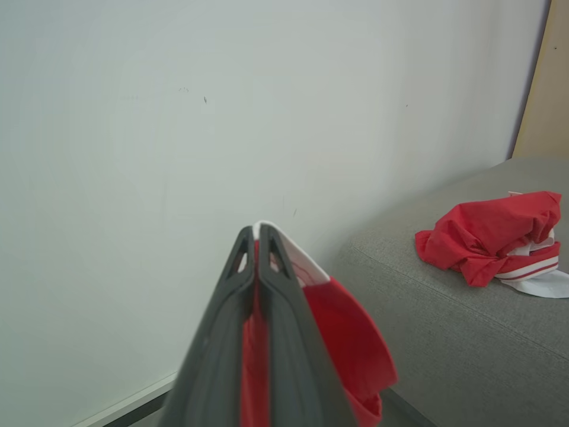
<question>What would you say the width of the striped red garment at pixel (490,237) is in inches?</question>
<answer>4.3 in</answer>
